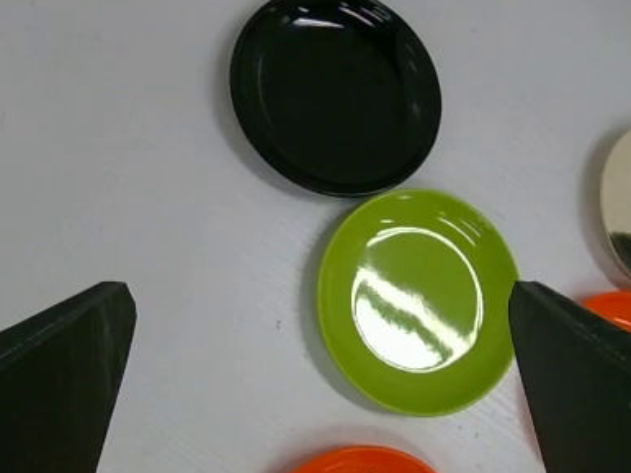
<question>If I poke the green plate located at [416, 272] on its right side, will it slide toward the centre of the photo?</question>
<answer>yes</answer>
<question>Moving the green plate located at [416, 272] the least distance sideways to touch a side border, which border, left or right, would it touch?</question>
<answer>right</answer>
